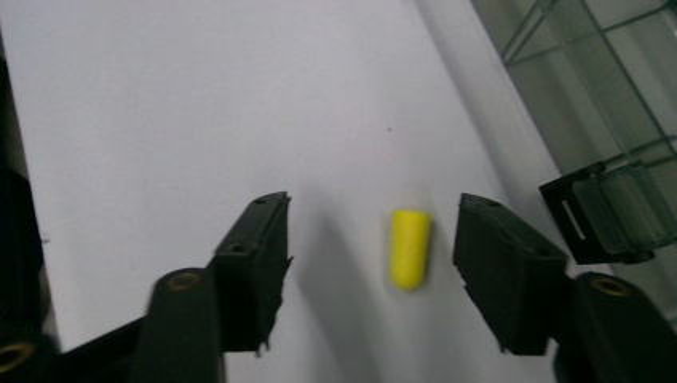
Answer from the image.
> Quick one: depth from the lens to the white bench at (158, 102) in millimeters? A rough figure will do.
133
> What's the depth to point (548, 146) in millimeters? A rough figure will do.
119
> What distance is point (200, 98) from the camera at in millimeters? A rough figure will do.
132
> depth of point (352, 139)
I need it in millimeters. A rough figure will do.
125
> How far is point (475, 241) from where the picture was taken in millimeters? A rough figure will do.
83
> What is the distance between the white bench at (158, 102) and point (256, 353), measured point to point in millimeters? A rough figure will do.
99
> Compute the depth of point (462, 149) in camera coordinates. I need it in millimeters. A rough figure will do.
121
